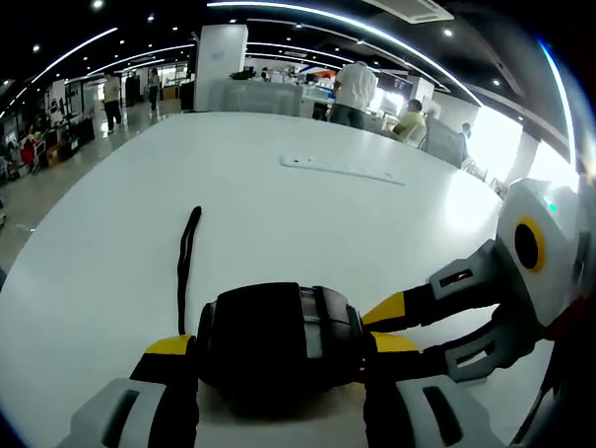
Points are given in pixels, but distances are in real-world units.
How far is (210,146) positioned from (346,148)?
34.3 cm

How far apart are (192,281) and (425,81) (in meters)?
6.307

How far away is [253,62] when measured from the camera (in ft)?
14.874

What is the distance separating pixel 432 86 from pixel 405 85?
3.432 feet

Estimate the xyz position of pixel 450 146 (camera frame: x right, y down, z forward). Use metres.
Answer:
(1.104, -0.574, 1.138)

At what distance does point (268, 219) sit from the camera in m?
0.246

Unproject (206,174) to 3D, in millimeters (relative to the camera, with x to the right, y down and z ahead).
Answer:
(-151, -84, 316)

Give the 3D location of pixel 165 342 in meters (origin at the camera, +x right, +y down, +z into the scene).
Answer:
(-0.065, 0.057, 0.074)

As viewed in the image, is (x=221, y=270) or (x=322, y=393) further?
(x=221, y=270)

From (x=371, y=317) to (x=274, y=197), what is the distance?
0.201 m

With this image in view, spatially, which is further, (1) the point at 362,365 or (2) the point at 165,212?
(2) the point at 165,212

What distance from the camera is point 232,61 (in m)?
3.610

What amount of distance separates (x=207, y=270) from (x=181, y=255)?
0.108 feet

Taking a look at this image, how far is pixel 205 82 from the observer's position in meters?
3.712

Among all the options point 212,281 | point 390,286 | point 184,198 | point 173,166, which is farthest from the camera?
point 173,166

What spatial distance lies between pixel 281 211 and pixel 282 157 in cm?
18.3

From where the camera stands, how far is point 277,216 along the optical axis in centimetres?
25.4

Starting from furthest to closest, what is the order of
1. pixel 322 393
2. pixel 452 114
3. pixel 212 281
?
1. pixel 452 114
2. pixel 212 281
3. pixel 322 393

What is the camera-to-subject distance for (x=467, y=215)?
1.213 feet

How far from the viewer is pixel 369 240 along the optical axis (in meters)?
0.245

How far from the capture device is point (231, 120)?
62.9 cm

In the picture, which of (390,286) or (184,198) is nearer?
(390,286)

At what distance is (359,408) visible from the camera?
0.101 m
